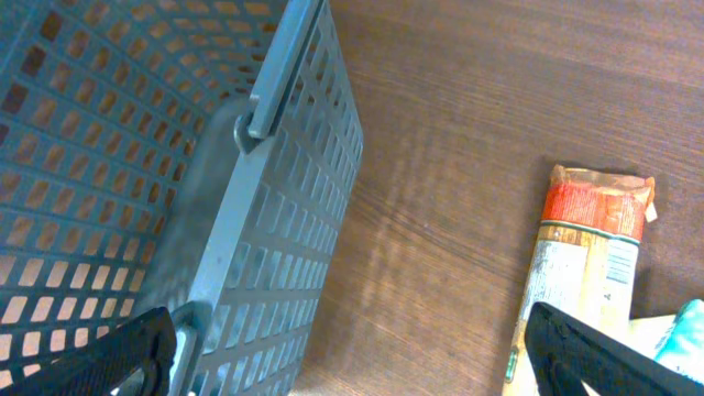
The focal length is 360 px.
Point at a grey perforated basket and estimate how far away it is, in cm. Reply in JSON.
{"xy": [182, 131], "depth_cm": 45.6}
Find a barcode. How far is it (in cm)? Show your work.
Pixel: (622, 256)
Endpoints: (617, 282), (624, 243)
Span in the image = √((624 - 617)² + (282 - 243)²) = 40 px
Physical span ≈ 3.7 cm
Depth = focal length · physical span / span in the image = 360 · 3.7 / 40 = 33.3 cm
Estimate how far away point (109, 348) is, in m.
0.070
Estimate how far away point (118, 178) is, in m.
0.368
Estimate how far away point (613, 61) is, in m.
0.409
